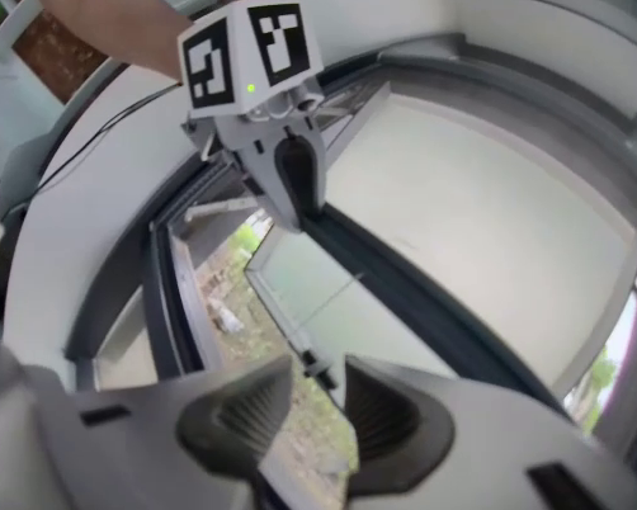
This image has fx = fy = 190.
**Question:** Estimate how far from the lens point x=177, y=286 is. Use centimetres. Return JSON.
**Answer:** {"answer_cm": 26.7}

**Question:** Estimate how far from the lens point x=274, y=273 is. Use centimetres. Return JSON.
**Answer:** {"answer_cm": 59.2}

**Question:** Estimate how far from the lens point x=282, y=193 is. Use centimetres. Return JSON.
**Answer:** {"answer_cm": 16.6}

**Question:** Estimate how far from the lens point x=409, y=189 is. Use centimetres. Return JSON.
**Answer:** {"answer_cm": 42.6}

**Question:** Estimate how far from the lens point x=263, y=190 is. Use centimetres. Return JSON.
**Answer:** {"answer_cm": 15.5}

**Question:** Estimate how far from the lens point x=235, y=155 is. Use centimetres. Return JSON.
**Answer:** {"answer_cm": 14.4}

